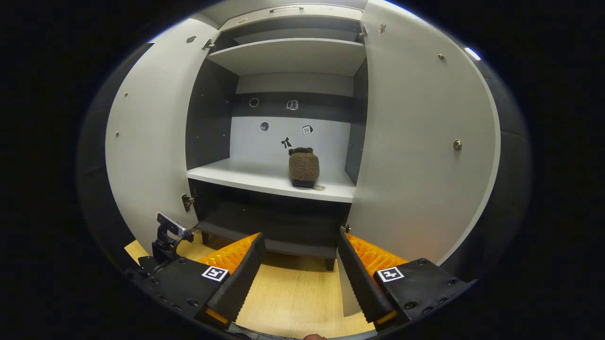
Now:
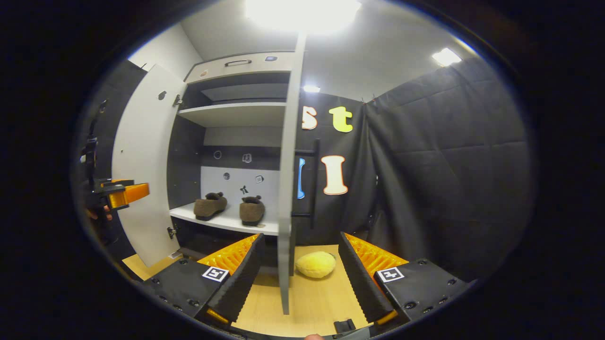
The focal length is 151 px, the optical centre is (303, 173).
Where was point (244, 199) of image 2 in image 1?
[292, 151]
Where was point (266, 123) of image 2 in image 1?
[317, 67]
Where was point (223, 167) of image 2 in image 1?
[261, 116]
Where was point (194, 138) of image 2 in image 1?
[224, 85]
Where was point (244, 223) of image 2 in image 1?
[294, 183]
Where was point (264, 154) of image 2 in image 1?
[313, 101]
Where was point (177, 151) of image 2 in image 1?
[202, 97]
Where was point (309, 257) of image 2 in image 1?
hidden
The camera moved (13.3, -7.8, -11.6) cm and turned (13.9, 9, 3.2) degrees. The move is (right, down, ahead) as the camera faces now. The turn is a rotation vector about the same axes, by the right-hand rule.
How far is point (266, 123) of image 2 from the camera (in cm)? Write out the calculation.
Match in image 1: (317, 67)
Lens distortion: too large to triangulate
Estimated depth ≈ 66.4 cm
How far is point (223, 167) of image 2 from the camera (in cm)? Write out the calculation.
Match in image 1: (261, 116)
Lens distortion: too large to triangulate
Estimated depth ≈ 70.8 cm
